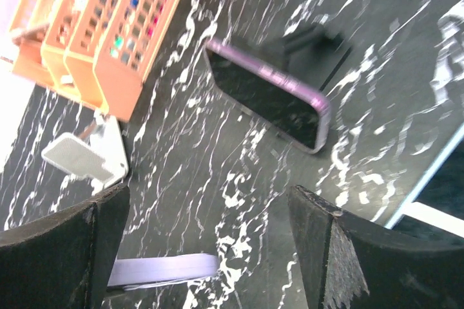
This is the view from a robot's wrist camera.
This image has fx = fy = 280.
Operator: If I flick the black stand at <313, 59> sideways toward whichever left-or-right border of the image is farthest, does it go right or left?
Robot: left
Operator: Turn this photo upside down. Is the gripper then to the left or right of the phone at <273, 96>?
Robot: right
